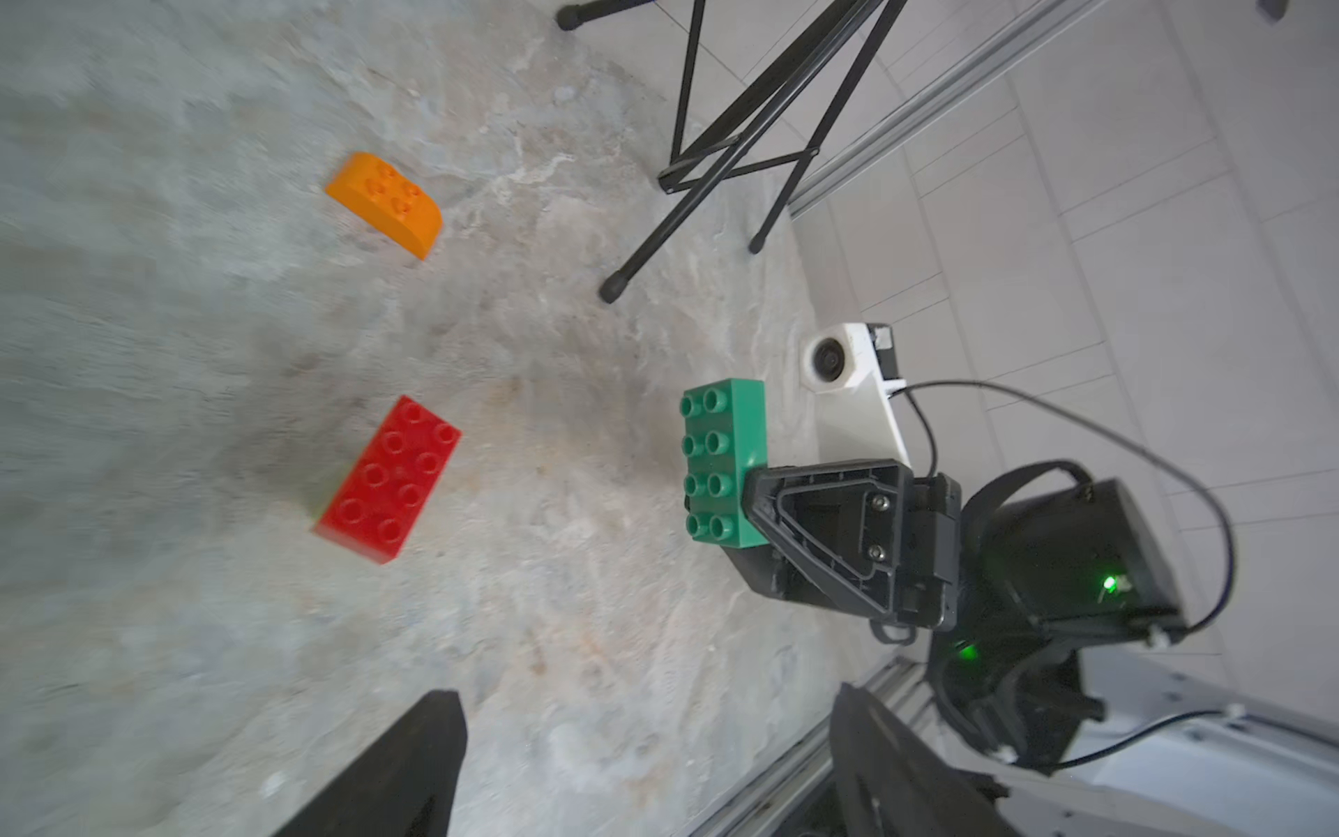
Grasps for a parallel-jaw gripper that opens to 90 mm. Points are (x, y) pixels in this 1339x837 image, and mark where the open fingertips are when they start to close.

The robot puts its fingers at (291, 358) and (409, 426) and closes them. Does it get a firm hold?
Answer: No

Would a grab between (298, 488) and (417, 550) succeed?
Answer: Yes

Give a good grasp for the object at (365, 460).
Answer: [[323, 457], [432, 514]]

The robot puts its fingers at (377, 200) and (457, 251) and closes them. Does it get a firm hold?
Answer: No

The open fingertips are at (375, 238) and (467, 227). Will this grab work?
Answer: No

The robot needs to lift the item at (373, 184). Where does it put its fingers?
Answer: [[347, 230], [390, 149]]

